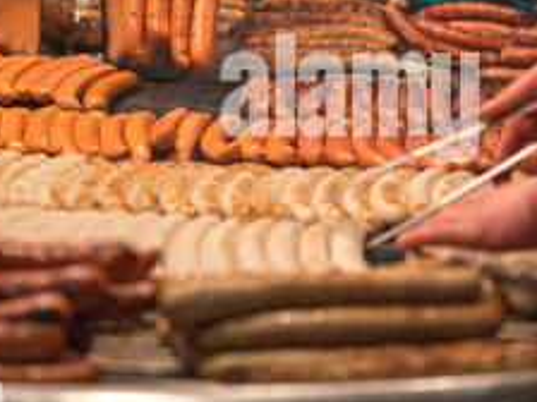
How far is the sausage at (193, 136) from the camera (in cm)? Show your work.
Endpoints: (202, 112), (177, 160)
Physical size: about 18.4 cm
Apparent size = sqrt((202 - 177)^2 + (160 - 112)^2) = 54 px
Focal length: about 1010 px
Distance from the camera = focal length * physical size / apparent size = 1010 * 18.4 / 54 = 344.1 cm
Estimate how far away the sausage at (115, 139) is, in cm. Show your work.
Endpoints: (110, 115), (114, 158)
Physical size: about 14.9 cm
Apparent size = sqrt((114 - 110)^2 + (158 - 115)^2) = 43 px
Distance from the camera = focal length * physical size / apparent size = 1010 * 14.9 / 43 = 350.0 cm
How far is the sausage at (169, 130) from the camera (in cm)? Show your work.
Endpoints: (176, 108), (157, 152)
Physical size: about 16.3 cm
Apparent size = sqrt((176 - 157)^2 + (152 - 108)^2) = 48 px
Distance from the camera = focal length * physical size / apparent size = 1010 * 16.3 / 48 = 343.0 cm
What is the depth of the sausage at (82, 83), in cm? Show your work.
Endpoints: (106, 65), (64, 108)
Physical size: about 22.6 cm
Apparent size = sqrt((106 - 64)^2 + (108 - 65)^2) = 60 px
Distance from the camera = focal length * physical size / apparent size = 1010 * 22.6 / 60 = 380.4 cm
